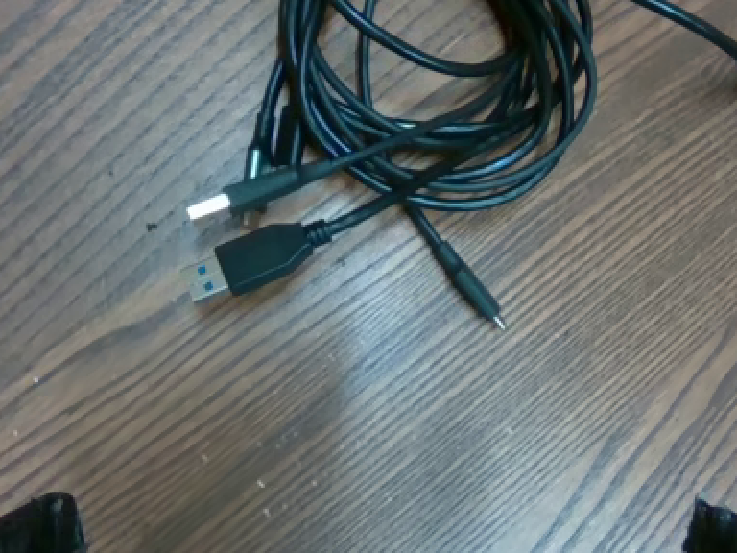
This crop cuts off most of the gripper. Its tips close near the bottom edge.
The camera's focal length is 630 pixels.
How far is the thin barrel plug near 488,312 in front of your fingers, counting only the gripper's forward direction?
[A] 0.067m
[B] 0.144m
[B]
How far does the TCP still need to travel forward to reach the level of the coil near 432,98?
[A] 0.189m
[B] 0.424m
[C] 0.634m
[D] 0.283m
[A]
Is the coil near 432,98 to the gripper's left or to its right?
[A] left
[B] right
[B]
For alignment with the thin barrel plug near 488,312, would you move the gripper left or right?
[A] left
[B] right
[B]
